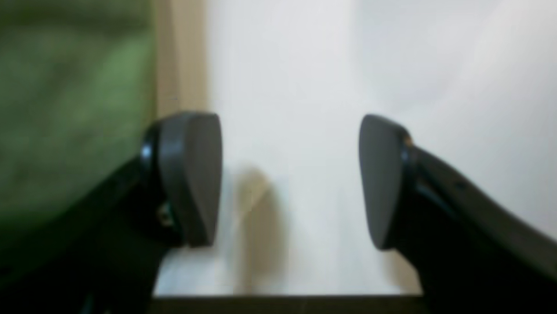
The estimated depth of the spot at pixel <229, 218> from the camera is 5.9 in.
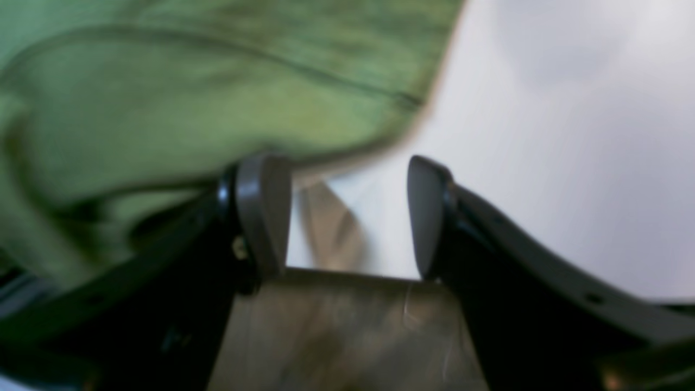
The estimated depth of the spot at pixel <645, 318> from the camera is 1.9 in.
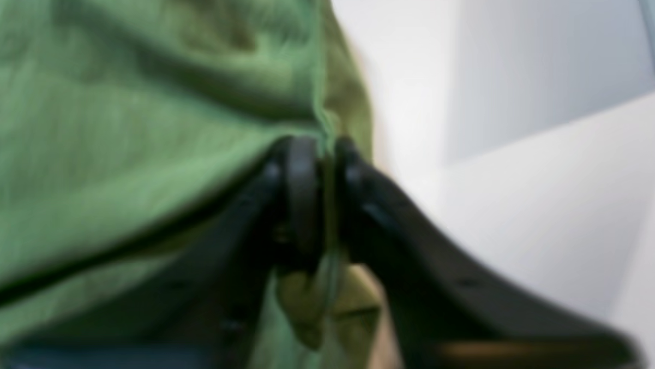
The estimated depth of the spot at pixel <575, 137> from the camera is 7.3 in.
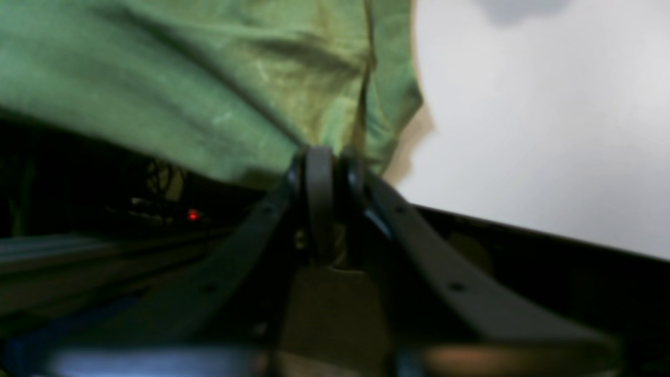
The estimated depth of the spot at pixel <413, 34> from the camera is 5.8 in.
